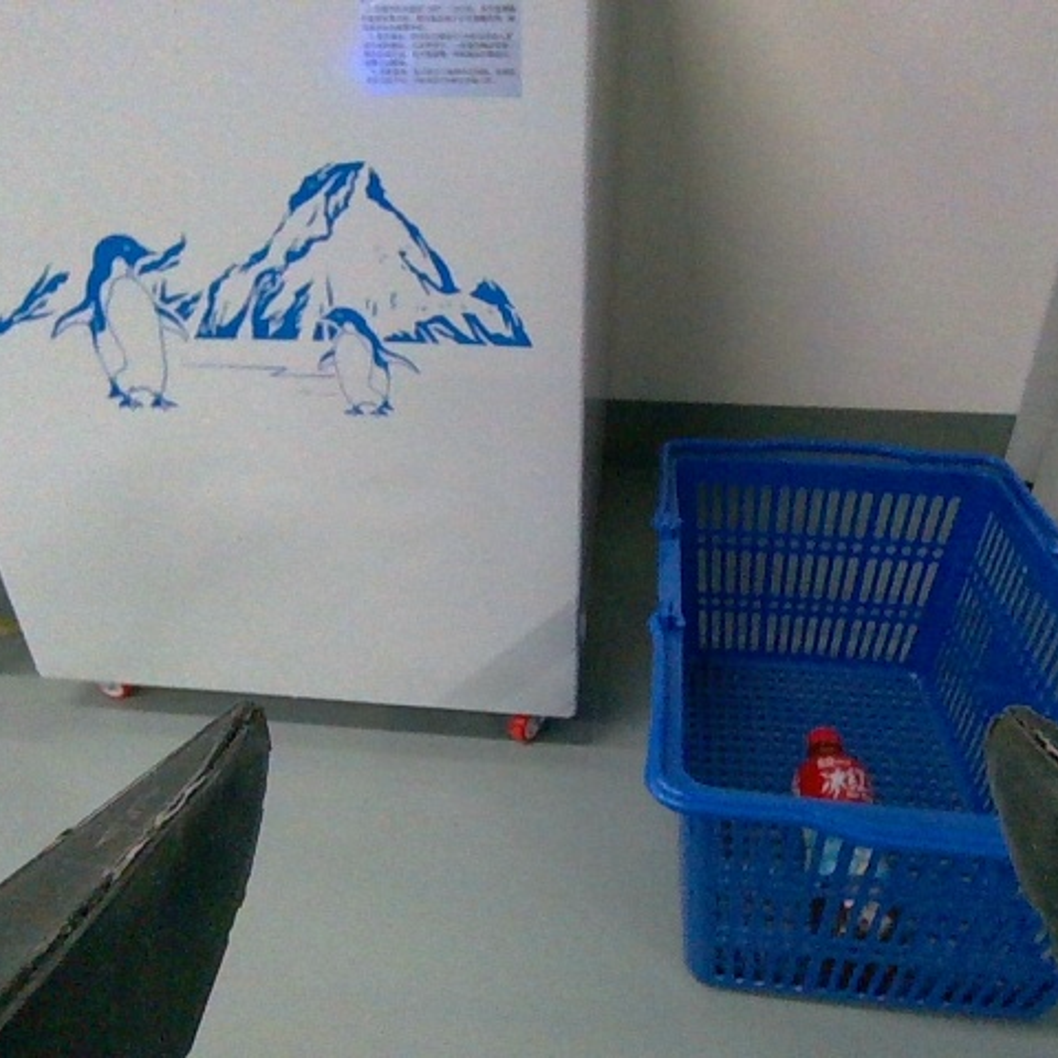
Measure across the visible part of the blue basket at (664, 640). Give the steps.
Physical size ≈ 47.4 cm
Edge pixels: (940, 1012), (963, 455)
Size in pixels = √((963 - 940)² + (1012 - 455)²) = 557 px
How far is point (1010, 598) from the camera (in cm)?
74.8
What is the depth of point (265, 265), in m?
0.600
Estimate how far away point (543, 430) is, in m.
0.665
